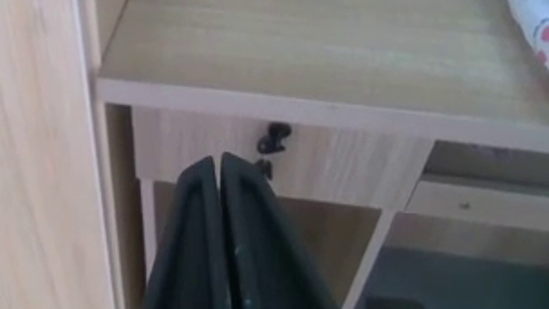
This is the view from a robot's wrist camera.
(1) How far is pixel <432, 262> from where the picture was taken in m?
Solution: about 1.348 m
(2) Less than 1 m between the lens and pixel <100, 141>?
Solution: yes
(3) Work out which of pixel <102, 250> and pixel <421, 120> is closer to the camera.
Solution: pixel <421, 120>
